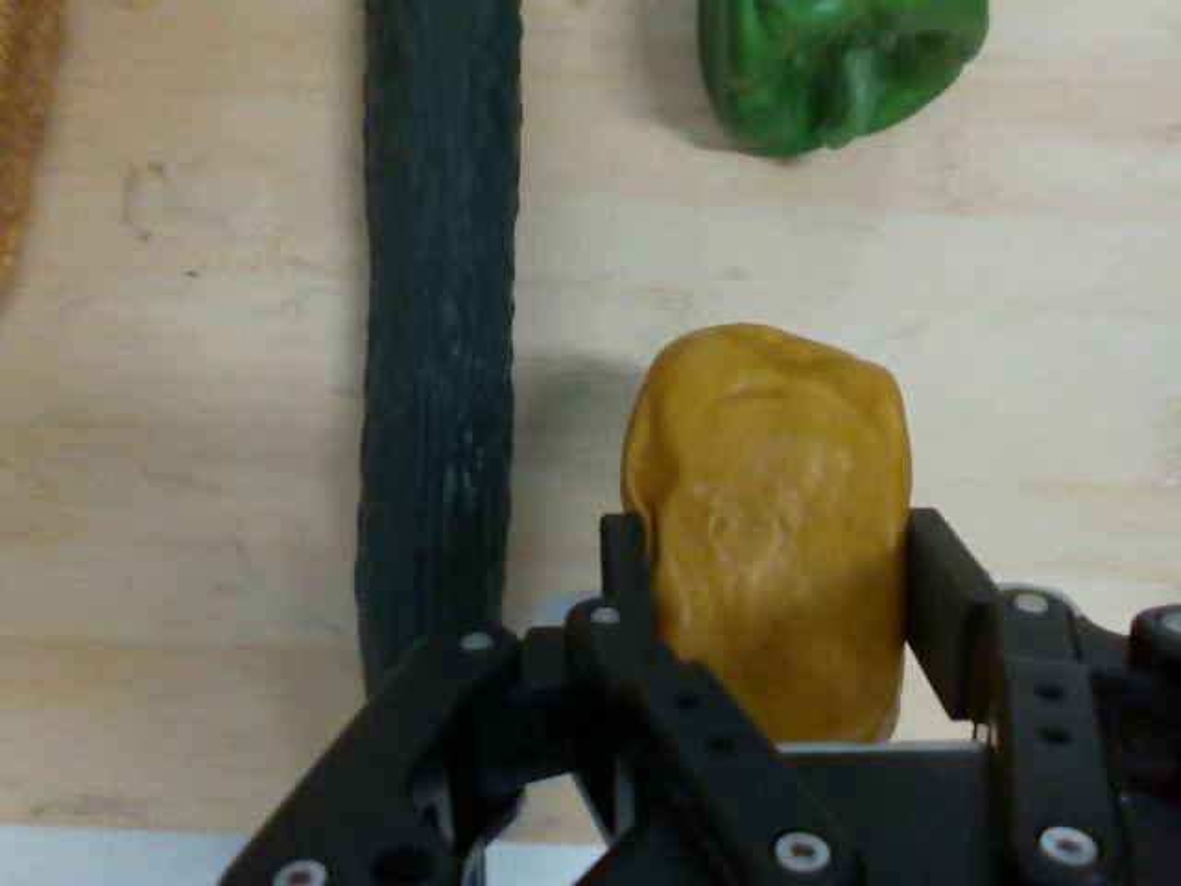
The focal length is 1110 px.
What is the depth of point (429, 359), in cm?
25.5
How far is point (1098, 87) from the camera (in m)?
0.309
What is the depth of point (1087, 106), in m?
0.308
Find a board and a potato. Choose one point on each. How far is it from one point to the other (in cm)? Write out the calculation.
Board: at (185, 464), depth ≈ 28.4 cm
Potato: at (766, 497), depth ≈ 17.9 cm
Offset across the image ≈ 13.1 cm
Depth offset = 28.4 - 17.9 = 10.5 cm
Distance = √(offset across the image² + depth offset²) = √(13.1² + 10.5²) = 16.8 cm
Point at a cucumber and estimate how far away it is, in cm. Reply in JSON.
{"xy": [440, 333], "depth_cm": 25.6}
